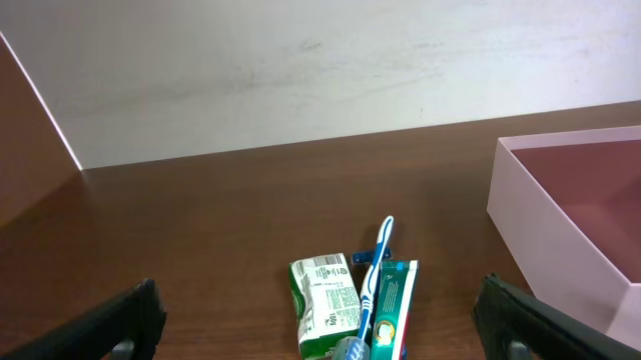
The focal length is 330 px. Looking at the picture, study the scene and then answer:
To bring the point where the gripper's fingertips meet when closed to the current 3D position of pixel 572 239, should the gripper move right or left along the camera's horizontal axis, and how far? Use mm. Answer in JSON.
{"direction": "right", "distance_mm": 169}

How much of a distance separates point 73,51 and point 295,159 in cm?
42.6

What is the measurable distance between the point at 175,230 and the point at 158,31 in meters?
0.34

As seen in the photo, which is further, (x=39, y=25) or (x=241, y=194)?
(x=39, y=25)

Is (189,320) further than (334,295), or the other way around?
(189,320)

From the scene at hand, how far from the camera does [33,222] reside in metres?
0.51

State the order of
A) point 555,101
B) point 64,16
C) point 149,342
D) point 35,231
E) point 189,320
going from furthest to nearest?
point 555,101 → point 64,16 → point 35,231 → point 189,320 → point 149,342

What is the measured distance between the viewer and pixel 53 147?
616 mm

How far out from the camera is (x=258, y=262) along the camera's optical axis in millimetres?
361

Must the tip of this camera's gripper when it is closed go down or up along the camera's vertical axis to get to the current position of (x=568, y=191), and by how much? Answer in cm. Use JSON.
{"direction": "up", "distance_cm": 2.2}

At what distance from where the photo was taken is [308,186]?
0.49m

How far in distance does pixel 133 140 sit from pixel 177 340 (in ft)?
1.57

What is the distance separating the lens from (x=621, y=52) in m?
0.54

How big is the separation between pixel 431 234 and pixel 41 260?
494 millimetres

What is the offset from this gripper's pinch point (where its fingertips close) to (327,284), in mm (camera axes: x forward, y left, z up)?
(185, -5, -56)

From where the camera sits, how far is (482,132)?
21.83 inches

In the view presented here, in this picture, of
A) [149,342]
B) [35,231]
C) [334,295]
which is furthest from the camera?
[35,231]

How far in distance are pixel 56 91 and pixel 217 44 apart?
0.32m

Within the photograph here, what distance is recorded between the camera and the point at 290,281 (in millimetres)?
303

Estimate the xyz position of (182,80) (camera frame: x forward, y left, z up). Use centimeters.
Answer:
(57.6, 24.7, 17.9)

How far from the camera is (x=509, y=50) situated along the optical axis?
53.9cm

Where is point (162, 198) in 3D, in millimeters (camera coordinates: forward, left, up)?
(517, 254, -28)

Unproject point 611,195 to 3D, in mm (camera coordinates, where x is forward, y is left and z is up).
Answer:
(347, -313, -16)

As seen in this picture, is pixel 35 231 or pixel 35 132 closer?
pixel 35 231

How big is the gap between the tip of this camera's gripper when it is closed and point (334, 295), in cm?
18.5

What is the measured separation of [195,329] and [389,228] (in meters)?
0.21

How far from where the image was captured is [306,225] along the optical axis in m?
0.41
